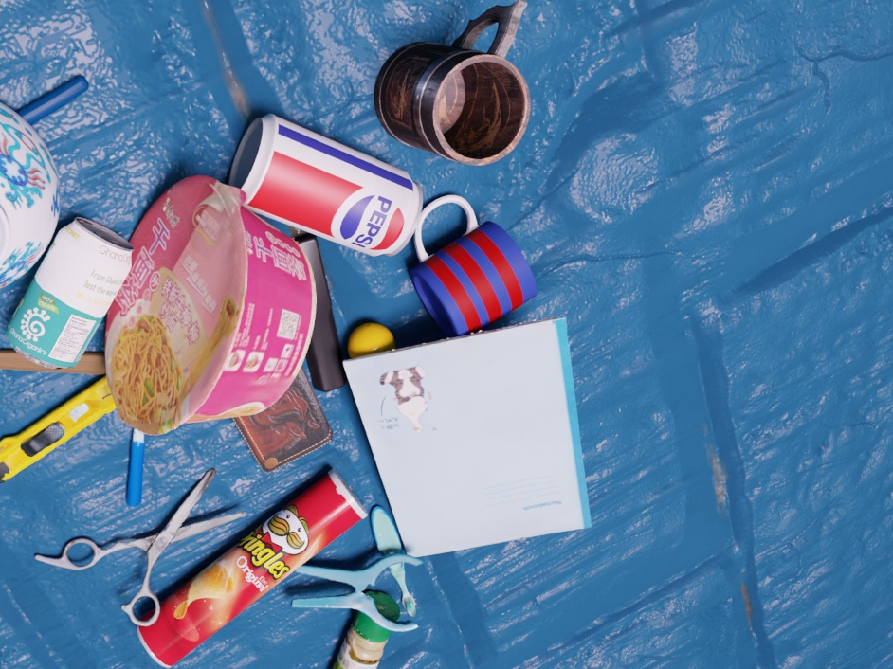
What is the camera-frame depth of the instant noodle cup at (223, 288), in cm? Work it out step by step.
Edges: (205, 175), (205, 421)
Actual size parallel to the image plane ≈ 17.3 cm
Size in pixels = 421 - 175 = 246 px
Focal length ≈ 870 px
Distance = focal length * actual size / size in pixels = 870 * 17.3 / 246 = 61.2 cm
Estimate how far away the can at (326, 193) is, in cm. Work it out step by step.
Edges: (235, 151), (415, 229)
Actual size parallel to the image plane ≈ 14.6 cm
Size in pixels = sqrt((415 - 235)^2 + (229 - 151)^2) = 196 px
Distance = focal length * actual size / size in pixels = 870 * 14.6 / 196 = 64.8 cm
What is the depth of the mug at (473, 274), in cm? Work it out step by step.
Edges: (428, 204), (497, 320)
Actual size parallel to the image plane ≈ 11.2 cm
Size in pixels = sqrt((497 - 428)^2 + (320 - 204)^2) = 135 px
Distance = focal length * actual size / size in pixels = 870 * 11.2 / 135 = 72.2 cm
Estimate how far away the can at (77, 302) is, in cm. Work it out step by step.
Edges: (106, 227), (31, 361)
Actual size parallel to the image plane ≈ 11.0 cm
Size in pixels = sqrt((106 - 31)^2 + (361 - 227)^2) = 154 px
Distance = focal length * actual size / size in pixels = 870 * 11.0 / 154 = 62.1 cm
